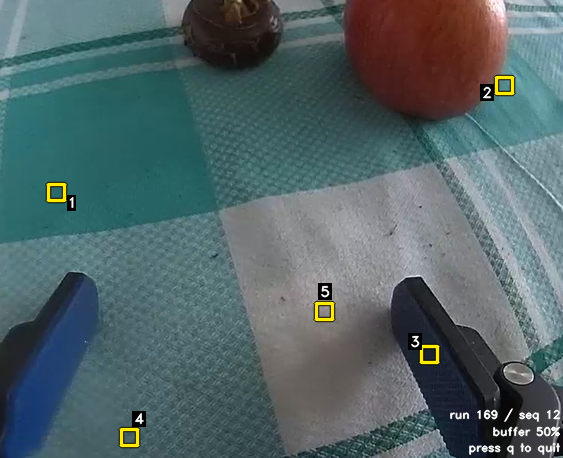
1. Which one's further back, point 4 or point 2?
point 2
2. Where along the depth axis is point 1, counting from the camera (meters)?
0.132
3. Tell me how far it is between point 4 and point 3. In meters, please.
0.075
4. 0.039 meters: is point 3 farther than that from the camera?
yes
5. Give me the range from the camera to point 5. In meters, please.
0.122
